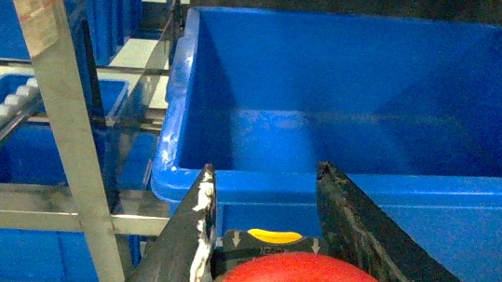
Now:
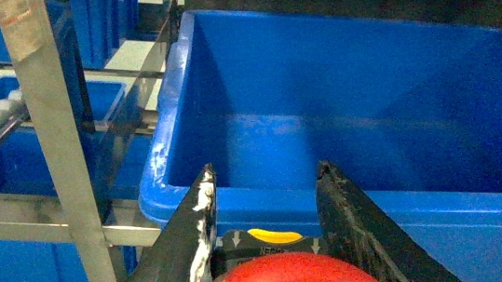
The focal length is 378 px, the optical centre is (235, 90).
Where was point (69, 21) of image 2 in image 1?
[81, 16]
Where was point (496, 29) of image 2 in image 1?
[495, 26]
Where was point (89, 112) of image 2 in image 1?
[99, 105]
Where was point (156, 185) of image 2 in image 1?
[168, 168]
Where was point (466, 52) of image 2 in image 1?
[464, 49]
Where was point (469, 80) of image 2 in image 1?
[468, 76]
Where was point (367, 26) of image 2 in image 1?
[368, 23]
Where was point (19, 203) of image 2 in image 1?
[29, 193]
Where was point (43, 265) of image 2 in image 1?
[49, 258]
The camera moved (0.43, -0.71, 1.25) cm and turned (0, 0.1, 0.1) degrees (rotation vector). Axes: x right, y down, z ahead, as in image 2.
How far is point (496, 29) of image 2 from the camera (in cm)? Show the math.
Match in image 1: (495, 26)
Lens distortion: small
Without the rotation = (495, 26) rotated by (0, -0.1, -0.1) degrees = (494, 26)
Shift in y = 26 - 29 = -3 px, too small to triangulate
Estimated depth ≈ 53.4 cm
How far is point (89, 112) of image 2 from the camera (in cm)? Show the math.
Match in image 1: (99, 105)
Lens distortion: small
Without the rotation = (99, 105) rotated by (0, -0.1, -0.1) degrees = (98, 105)
Shift in x = 98 - 89 = 9 px, too small to triangulate
Estimated depth ≈ 33.1 cm
